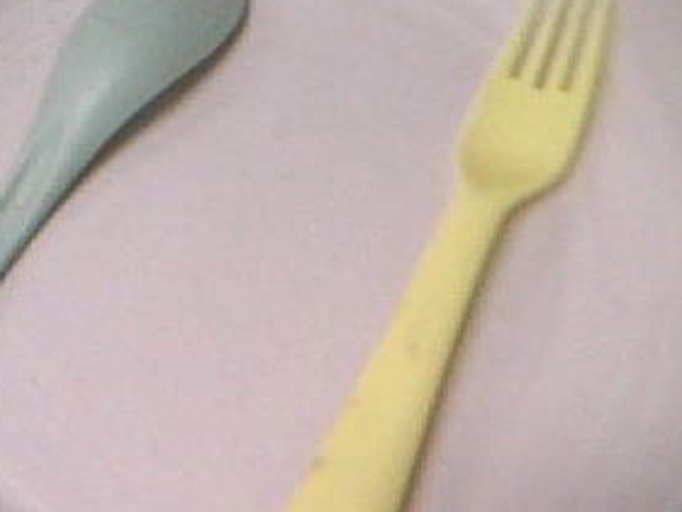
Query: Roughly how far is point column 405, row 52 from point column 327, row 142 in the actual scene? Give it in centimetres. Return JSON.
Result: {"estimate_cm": 3.0}
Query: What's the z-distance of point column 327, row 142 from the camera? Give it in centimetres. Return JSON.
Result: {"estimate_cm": 29.3}
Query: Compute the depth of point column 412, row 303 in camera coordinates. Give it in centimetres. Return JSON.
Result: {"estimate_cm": 26.5}
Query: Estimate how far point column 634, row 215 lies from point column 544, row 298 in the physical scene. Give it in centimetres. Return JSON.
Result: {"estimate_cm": 2.7}
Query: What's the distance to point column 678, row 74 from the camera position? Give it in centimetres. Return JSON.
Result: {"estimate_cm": 27.2}
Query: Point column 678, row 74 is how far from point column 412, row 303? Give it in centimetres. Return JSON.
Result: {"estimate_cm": 7.3}
